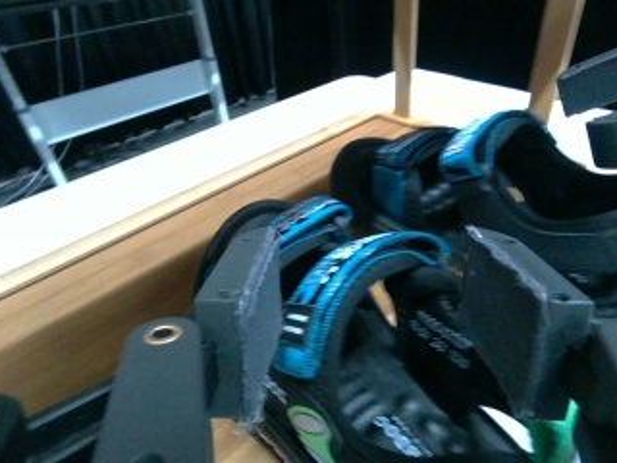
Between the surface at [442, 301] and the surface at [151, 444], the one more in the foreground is the surface at [151, 444].
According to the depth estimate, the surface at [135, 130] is 236.1 cm from the camera.
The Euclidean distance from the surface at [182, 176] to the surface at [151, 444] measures 37.0 cm.
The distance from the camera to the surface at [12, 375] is 22.3 cm.
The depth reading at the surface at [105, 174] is 42.7 cm.
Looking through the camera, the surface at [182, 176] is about 39.7 cm away.
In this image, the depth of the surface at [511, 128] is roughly 18.4 cm.
